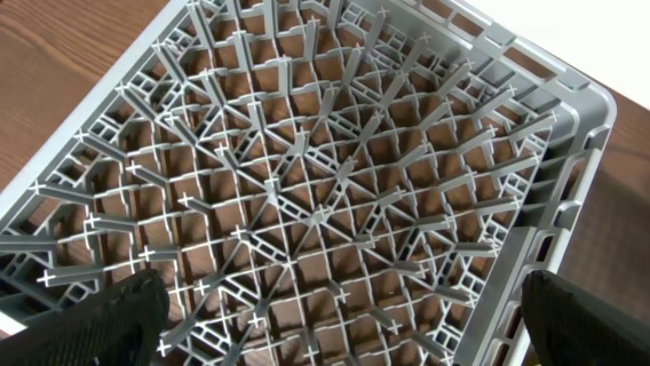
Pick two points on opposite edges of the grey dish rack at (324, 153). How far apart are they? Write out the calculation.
Physical size ~ 58.3 cm
Edge pixels: (34, 158), (599, 160)
Apparent size = sqrt((599 - 34)**2 + (160 - 158)**2) = 565 px
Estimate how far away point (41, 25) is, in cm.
42.9
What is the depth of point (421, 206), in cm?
43.7
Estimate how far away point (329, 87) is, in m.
0.454
